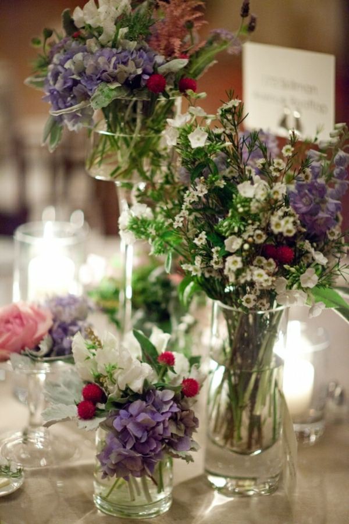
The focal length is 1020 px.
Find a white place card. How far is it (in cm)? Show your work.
Location: (288, 89)
Edges: (242, 58), (333, 121)
Size in the image = sqrt((333 - 242)**2 + (121 - 58)**2) = 111 px
Physical size ~ 14.1 cm
Distance from the camera = focal length * physical size / size in the image = 1020 * 14.1 / 111 = 129.6 cm
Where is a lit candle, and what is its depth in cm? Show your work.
Location: (298, 373)
Edges: (295, 320), (299, 416)
Size in the image = sqrt((299 - 295)**2 + (416 - 320)**2) = 96 px
Physical size ~ 11.5 cm
Distance from the camera = focal length * physical size / size in the image = 1020 * 11.5 / 96 = 122.2 cm
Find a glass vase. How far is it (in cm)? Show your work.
Location: (129, 163)
Edges: (122, 335), (134, 98)
Size in the image = sqrt((134 - 122)**2 + (335 - 98)**2) = 237 px
Physical size ~ 27.3 cm
Distance from the camera = focal length * physical size / size in the image = 1020 * 27.3 / 237 = 117.5 cm
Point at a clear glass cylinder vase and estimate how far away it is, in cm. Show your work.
Location: (245, 400)
Edges: (243, 494), (248, 313)
Size in the image = sqrt((248 - 243)**2 + (494 - 313)**2) = 181 px
Physical size ~ 19.7 cm
Distance from the camera = focal length * physical size / size in the image = 1020 * 19.7 / 181 = 111.0 cm
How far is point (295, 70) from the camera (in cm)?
128.4
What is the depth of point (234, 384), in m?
1.101
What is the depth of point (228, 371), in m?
1.103
